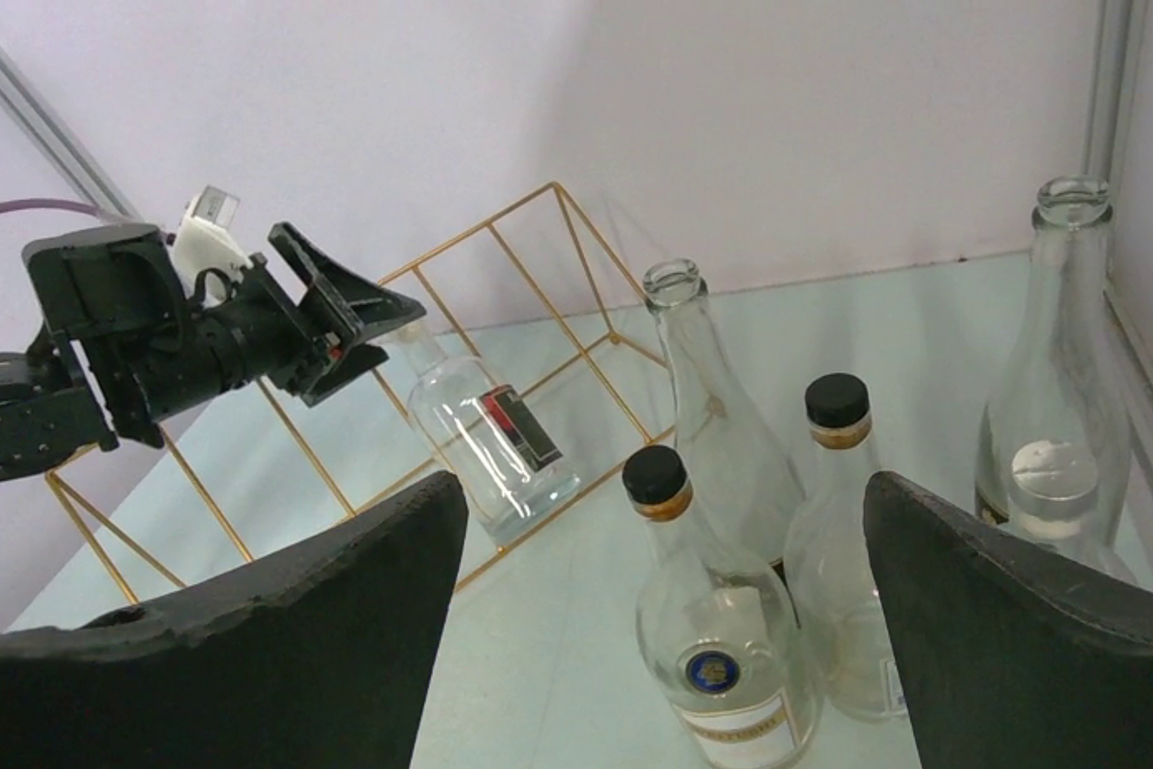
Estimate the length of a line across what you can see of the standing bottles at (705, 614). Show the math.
Physical span ≈ 8.2 cm
Edges: (641, 654), (772, 573)
Span in pixels = √((772 - 641)² + (654 - 573)²) = 154 px
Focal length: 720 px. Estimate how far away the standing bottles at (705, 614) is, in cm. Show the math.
Distance = focal length × physical span / span in pixels = 720 × 8.2 / 154 = 38.3 cm
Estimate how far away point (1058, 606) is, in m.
0.079
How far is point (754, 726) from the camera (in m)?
0.401
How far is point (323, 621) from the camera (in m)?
0.090
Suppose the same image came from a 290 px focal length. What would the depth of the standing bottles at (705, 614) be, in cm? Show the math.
Distance = focal length × physical span / span in pixels = 290 × 8.2 / 154 = 15.4 cm
